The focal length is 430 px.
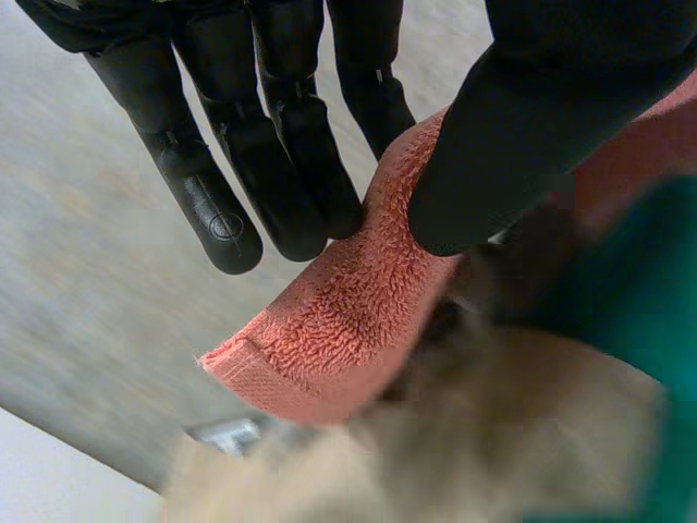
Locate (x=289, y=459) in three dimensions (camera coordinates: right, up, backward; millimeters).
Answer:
(-34, -110, -242)

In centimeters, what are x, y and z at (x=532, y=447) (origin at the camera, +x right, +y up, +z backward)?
(8.2, -8.2, -19.0)

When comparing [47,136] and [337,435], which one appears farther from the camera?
[47,136]

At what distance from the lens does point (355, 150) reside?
0.61 metres

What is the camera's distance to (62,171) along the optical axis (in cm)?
54.0

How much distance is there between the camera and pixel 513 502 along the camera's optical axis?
19.0 cm

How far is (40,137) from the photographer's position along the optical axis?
20.96 inches

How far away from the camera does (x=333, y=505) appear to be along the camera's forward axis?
0.20 metres

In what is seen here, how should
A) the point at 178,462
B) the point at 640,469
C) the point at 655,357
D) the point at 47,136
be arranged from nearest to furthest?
the point at 640,469
the point at 655,357
the point at 178,462
the point at 47,136

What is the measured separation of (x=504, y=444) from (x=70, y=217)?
0.57m

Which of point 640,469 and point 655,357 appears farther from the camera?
point 655,357

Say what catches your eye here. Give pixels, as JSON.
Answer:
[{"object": "orange towel", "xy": [338, 328]}]

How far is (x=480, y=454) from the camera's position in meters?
0.20

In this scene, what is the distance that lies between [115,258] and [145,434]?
0.24 metres

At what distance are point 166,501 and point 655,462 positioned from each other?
0.42 metres

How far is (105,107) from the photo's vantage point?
544 millimetres

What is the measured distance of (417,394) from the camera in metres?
0.23

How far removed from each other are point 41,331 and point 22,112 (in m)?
0.28
